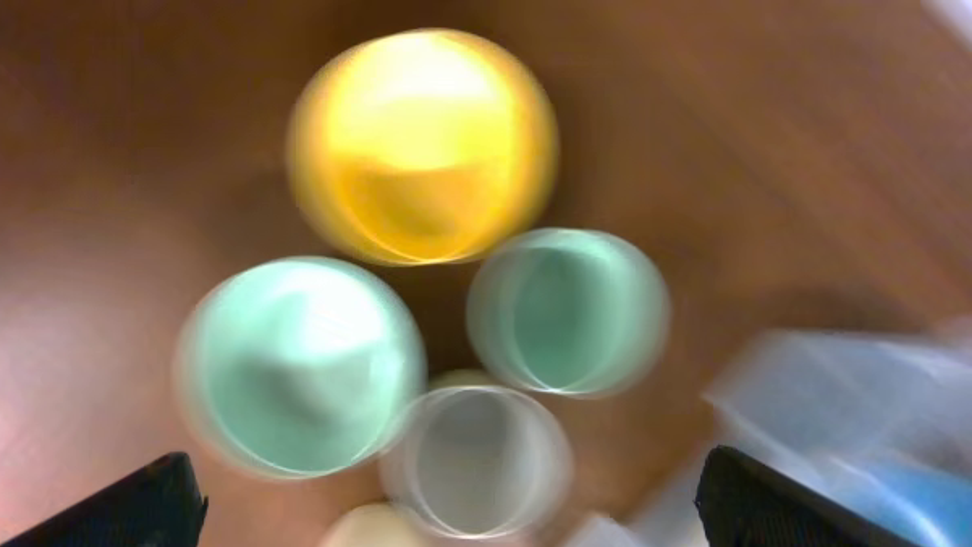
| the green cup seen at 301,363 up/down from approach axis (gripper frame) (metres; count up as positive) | -0.115 |
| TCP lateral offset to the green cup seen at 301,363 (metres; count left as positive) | +0.098 |
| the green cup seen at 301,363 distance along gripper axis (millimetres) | 208 |
